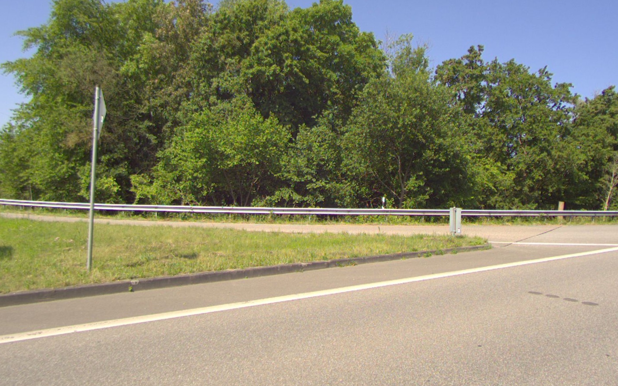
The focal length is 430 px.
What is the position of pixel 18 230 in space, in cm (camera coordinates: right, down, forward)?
(-738, 93, 1048)

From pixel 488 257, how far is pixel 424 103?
1866 centimetres

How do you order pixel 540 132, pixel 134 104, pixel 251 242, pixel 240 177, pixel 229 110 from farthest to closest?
pixel 540 132
pixel 134 104
pixel 229 110
pixel 240 177
pixel 251 242

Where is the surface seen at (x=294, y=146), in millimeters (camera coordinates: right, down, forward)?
(-980, -2975, 28136)

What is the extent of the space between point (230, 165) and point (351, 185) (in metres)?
8.74

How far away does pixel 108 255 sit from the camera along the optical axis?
25.4 ft

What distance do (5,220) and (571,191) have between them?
4952cm

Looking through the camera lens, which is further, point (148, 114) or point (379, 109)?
point (148, 114)

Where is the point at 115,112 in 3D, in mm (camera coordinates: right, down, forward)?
(-15914, -6351, 34203)

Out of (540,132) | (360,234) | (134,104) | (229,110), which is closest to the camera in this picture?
(360,234)

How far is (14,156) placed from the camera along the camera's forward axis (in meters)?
37.9

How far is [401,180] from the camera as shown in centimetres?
2852

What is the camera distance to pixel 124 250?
26.8 feet

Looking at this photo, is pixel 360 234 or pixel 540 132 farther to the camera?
pixel 540 132

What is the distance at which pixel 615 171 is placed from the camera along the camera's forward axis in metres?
49.2

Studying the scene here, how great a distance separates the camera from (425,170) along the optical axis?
27.1 m

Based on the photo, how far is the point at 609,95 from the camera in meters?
48.9

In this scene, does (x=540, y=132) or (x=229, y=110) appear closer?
(x=229, y=110)

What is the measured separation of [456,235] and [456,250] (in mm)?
1169

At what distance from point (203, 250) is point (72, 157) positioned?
28166 millimetres

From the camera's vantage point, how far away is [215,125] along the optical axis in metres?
29.3

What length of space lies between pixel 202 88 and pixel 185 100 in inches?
70.6

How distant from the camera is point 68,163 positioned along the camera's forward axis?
30576 millimetres
